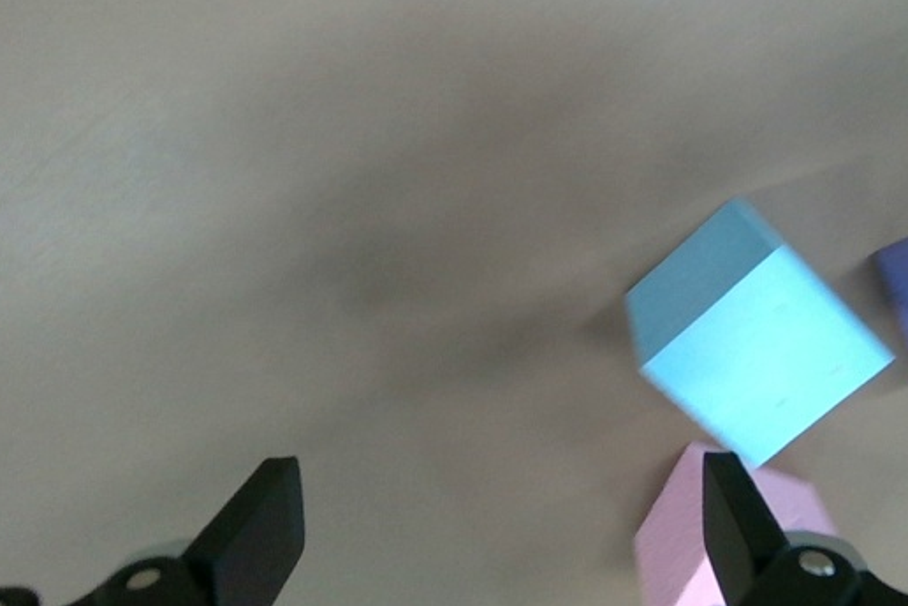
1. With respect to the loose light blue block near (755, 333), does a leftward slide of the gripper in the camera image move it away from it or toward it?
Away from it
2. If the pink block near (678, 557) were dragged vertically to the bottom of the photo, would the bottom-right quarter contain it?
Yes
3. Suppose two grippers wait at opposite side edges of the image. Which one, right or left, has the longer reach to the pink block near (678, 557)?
Left
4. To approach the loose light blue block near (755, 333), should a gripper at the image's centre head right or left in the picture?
Right
